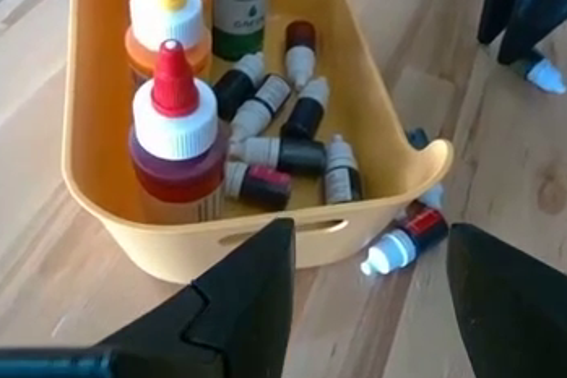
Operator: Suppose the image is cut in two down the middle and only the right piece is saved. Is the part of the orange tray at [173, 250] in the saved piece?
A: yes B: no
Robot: B
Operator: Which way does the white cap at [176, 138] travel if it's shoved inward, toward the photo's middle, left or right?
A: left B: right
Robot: B
